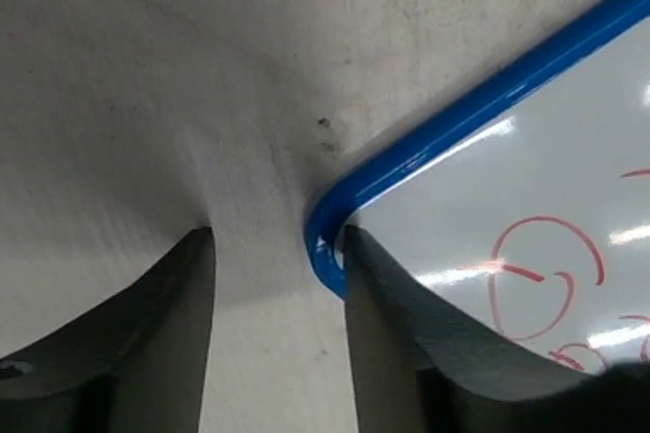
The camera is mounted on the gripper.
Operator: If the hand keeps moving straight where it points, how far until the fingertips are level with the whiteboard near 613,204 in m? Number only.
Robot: 0.013
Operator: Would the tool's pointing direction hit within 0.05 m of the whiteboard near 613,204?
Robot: no
